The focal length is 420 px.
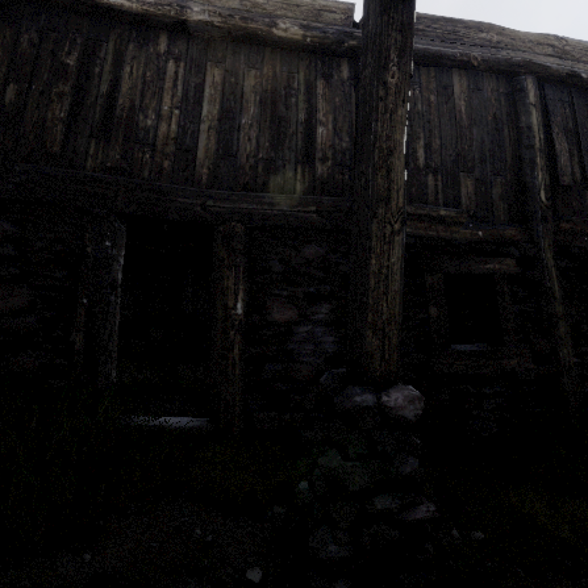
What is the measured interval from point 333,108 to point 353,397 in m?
3.99

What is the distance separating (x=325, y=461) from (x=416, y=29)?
5755 millimetres

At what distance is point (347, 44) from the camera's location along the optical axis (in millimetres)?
5344

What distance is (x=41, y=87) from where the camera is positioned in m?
4.66

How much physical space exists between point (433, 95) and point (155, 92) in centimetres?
368

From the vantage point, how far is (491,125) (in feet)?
18.6

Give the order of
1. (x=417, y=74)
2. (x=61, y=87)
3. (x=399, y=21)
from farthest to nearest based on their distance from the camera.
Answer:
1. (x=417, y=74)
2. (x=61, y=87)
3. (x=399, y=21)

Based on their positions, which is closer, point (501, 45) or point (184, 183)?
point (184, 183)

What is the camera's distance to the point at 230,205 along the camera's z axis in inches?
192

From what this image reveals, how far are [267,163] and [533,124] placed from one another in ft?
12.4

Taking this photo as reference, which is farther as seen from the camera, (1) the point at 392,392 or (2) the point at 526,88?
(2) the point at 526,88

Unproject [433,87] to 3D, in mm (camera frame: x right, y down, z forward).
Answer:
(1937, -2879, 5590)

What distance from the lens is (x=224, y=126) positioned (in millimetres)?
5015

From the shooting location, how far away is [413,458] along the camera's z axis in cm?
283

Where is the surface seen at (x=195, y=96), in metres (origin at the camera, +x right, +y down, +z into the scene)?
(-1.23, -2.45, 5.00)

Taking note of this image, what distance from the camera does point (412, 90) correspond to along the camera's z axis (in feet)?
18.1

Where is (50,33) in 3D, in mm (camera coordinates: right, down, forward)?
(-2892, -3094, 4736)

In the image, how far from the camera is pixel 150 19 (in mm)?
4936

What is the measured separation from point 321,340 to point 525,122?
4198mm

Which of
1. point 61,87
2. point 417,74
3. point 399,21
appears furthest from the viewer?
point 417,74

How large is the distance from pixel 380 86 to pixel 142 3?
391cm

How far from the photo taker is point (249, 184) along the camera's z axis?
500cm

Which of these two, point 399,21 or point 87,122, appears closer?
point 399,21
